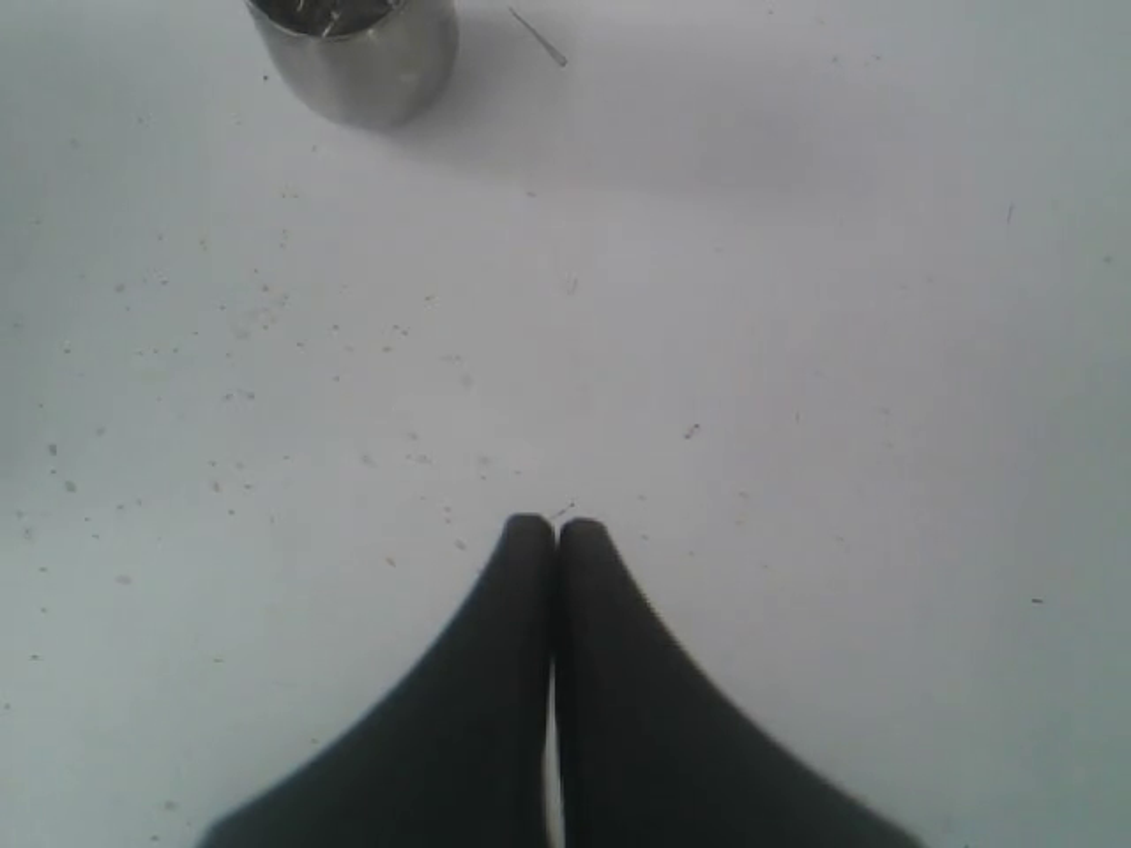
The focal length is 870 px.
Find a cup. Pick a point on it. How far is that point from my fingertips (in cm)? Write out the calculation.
Where the fingertips would meet: at (559, 622), depth ≈ 12.0 cm
Cup: at (352, 53), depth ≈ 33.2 cm
Forward = object depth - fingertip depth = 33.2 - 12.0 = 21.2 cm
Right of the fingertips ≈ -7.9 cm
Down from the fingertips ≈ -16.0 cm
Distance = √(forward² + right² + down²) = √(21.2² + (-7.9)² + (-16.0)²) = 27.7 cm
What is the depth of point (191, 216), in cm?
40.1
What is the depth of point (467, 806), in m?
0.06
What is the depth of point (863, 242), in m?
0.38
